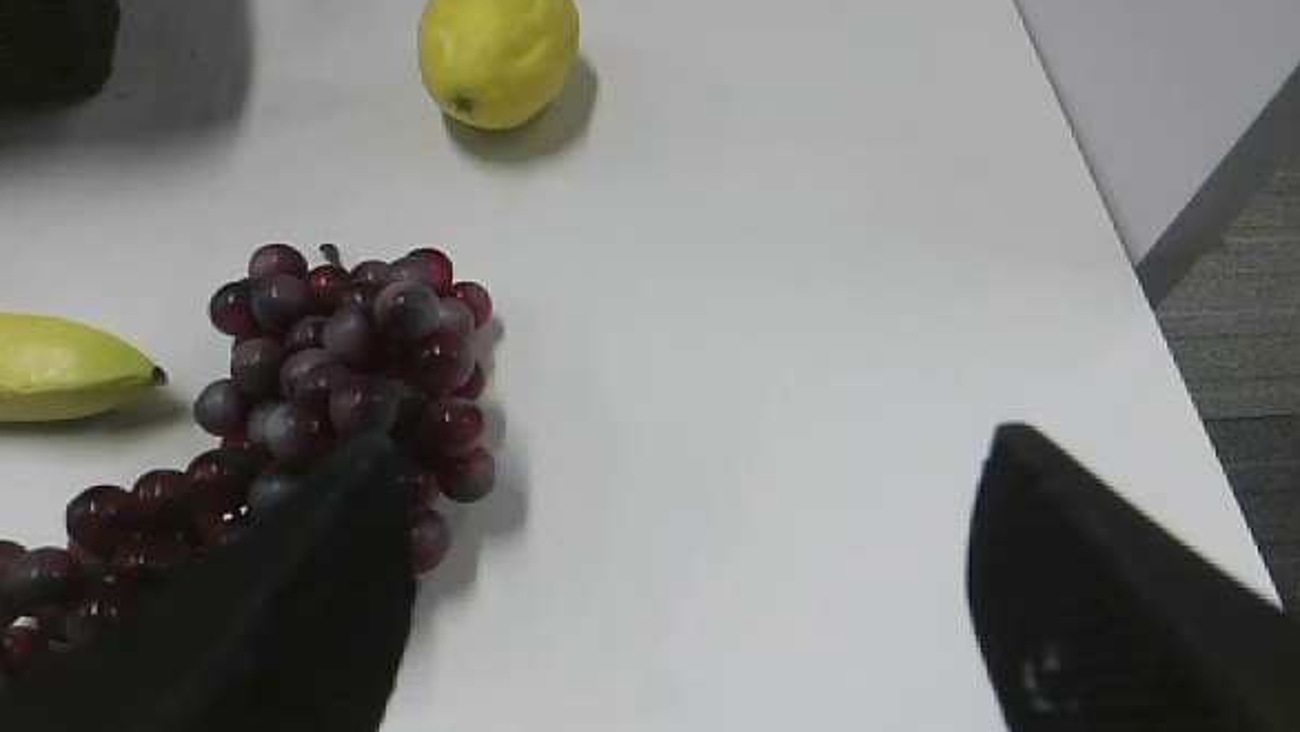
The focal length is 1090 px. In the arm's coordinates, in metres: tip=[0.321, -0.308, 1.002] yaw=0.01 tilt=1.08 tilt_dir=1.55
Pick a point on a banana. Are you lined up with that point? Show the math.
Banana: pixel (63, 367)
Going straight down, the gripper lands: below the image
Offset right in the image: about -0.178 m
Offset up in the image: about 0.134 m
Image right, in the arm's axes = (cos(yaw), sin(yaw)) = (cos(0.01), sin(0.01)) = (1.000, 0.010)
Image up, in the arm's axes = (-sin(yaw), cos(yaw)) = (-0.010, 1.000)
Move = offset right * image right + offset up * image up = -0.178 * (1.000, 0.010) + 0.134 * (-0.010, 1.000) = (-0.179, 0.132) m
Target = tip + move = (0.321, -0.308) + (-0.179, 0.132) = (0.142, -0.176) m
Length of the move = sqrt((-0.179)^2 + 0.132^2) = 0.222 m
Lined up (within 0.02 m)? 0.222 >= 0.02, so no
